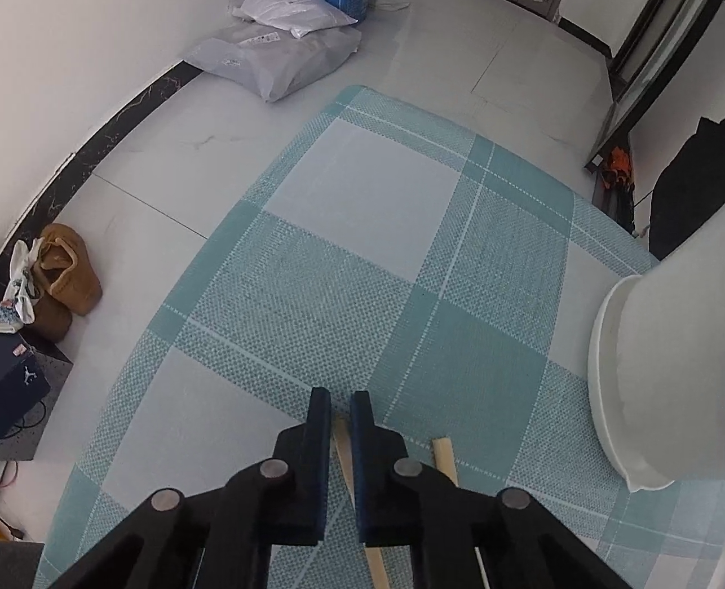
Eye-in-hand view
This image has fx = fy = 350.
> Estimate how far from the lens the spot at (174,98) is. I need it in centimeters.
73.6 centimeters.
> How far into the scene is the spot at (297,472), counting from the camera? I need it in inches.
2.8 inches.
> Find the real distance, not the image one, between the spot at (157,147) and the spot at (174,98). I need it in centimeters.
20.2 centimeters.
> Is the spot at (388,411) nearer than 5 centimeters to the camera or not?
No.
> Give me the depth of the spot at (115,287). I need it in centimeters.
54.2 centimeters.
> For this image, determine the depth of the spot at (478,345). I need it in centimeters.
13.8 centimeters.
